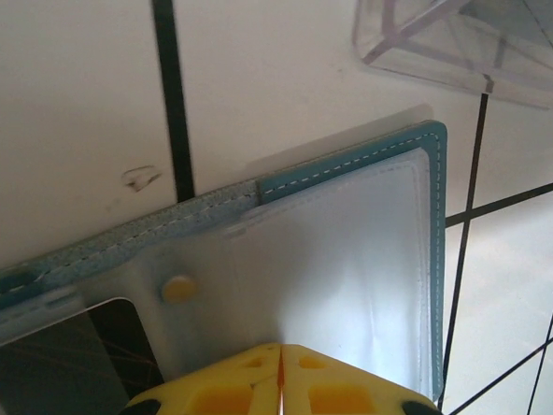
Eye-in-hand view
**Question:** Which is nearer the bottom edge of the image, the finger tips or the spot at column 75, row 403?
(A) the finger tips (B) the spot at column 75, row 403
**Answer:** B

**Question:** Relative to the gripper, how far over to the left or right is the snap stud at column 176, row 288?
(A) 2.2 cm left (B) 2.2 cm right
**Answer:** A

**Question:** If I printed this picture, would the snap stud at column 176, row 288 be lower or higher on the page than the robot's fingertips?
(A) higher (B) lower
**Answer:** A

